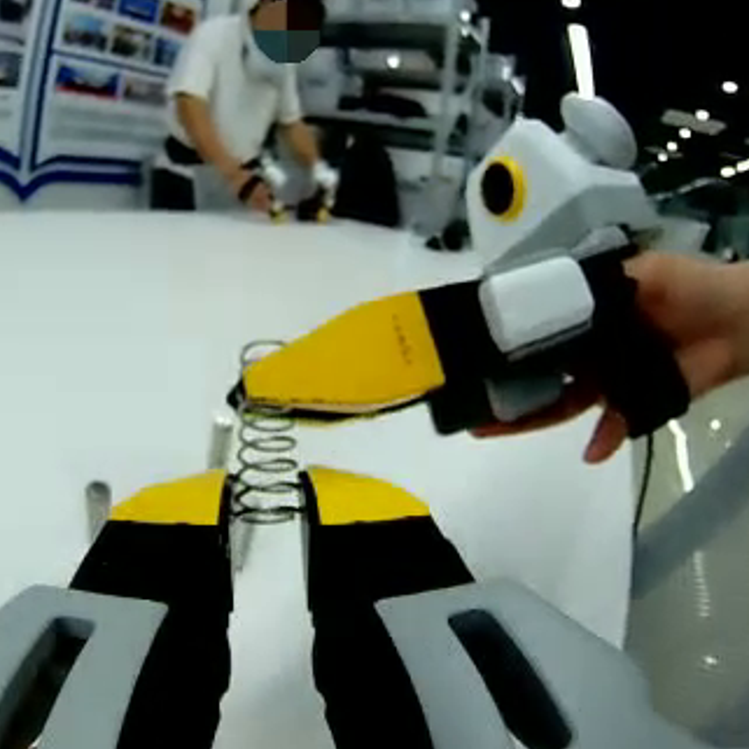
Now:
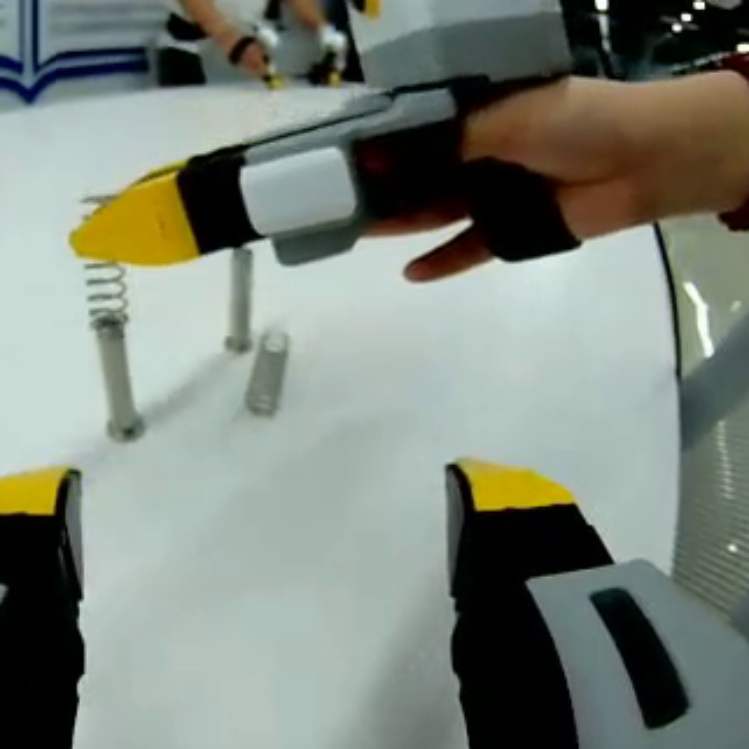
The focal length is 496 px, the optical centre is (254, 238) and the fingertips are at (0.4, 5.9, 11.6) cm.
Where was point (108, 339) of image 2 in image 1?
[95, 501]
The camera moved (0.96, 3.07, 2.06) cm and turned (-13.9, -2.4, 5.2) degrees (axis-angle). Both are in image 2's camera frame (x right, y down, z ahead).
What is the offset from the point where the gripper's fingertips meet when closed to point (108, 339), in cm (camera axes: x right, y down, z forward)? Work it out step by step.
Same point in image 1: (95, 501)
Lens distortion: too large to triangulate
Depth ≈ 18.3 cm
Right of the camera ≈ -5.7 cm
Down from the camera ≈ 3.9 cm
Offset = (right, down, depth) − fingertips = (-5.7, 3.9, 18.3) − (0.4, 5.9, 11.6) = (-6.1, -2.0, 6.7) cm
If I closed now, would that point be between the fingertips? no
